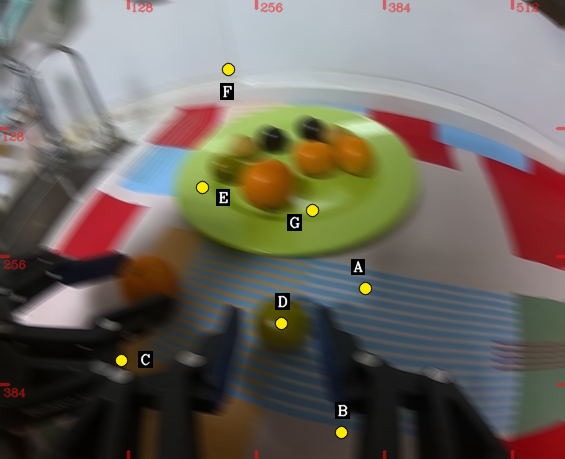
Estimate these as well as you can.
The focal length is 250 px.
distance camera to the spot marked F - 29.9 cm
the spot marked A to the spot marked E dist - 15.5 cm
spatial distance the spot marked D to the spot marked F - 34.6 cm
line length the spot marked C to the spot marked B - 14.7 cm
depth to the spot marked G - 18.5 cm
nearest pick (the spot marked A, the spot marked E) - the spot marked A
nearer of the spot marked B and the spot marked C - the spot marked B
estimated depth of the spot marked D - 11.5 cm
